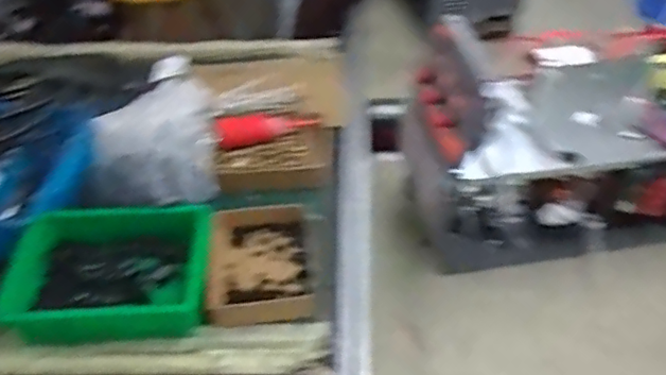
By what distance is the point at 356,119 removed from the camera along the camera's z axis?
1093mm

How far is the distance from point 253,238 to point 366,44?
60.3 centimetres

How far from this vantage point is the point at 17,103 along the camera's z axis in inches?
40.89

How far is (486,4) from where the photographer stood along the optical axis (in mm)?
1278

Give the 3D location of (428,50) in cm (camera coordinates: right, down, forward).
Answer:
(12.8, -18.3, 80.3)

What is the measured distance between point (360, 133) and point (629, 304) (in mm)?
516

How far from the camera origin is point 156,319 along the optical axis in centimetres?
75.0

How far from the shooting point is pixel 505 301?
0.822 meters

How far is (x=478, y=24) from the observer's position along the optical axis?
1272 mm

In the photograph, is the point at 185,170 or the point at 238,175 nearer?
the point at 185,170

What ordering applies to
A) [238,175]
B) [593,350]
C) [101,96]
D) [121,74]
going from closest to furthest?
[593,350] < [238,175] < [101,96] < [121,74]

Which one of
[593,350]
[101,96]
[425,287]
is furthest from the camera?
[101,96]

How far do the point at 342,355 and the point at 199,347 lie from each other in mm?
184

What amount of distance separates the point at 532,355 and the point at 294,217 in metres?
0.382

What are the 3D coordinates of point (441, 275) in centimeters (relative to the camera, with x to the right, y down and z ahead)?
(15.5, 12.6, 86.0)

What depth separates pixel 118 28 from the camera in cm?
232.4

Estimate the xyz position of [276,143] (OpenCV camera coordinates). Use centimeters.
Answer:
(-9.4, -7.2, 100.3)

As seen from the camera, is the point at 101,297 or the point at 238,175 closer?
the point at 101,297

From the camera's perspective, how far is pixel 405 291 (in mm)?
839

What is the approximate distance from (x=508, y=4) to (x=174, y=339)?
0.959 meters

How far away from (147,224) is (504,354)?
52.1cm

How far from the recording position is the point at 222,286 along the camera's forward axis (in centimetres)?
83.8

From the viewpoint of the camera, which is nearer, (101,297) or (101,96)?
(101,297)
